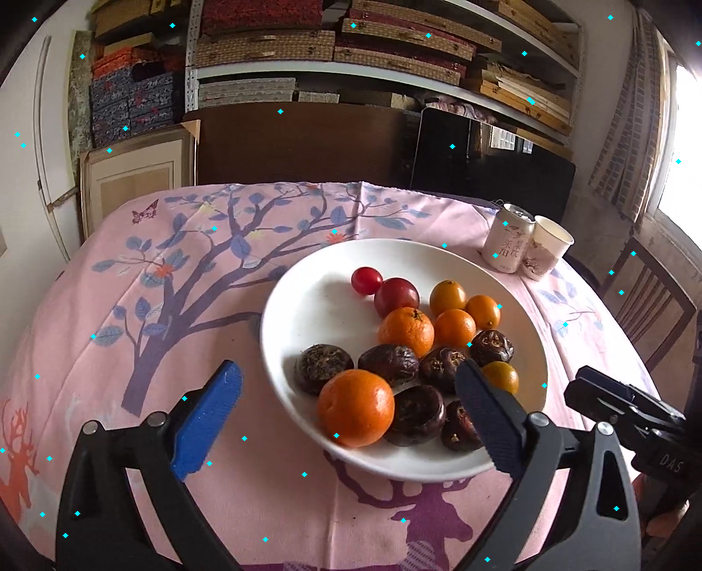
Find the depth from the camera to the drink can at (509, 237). 320 mm
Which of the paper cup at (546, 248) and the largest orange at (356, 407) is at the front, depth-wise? the largest orange
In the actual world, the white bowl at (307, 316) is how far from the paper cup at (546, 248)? 340 mm
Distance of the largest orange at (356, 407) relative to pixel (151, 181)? 1152 mm
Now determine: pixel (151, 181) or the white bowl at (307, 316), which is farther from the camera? pixel (151, 181)
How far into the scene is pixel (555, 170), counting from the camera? 962 mm
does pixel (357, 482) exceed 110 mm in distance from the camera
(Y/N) Y
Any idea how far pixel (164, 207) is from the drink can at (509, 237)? 552 mm
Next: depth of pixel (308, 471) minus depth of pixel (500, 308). -114 mm
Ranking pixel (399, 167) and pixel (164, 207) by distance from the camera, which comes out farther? pixel (399, 167)
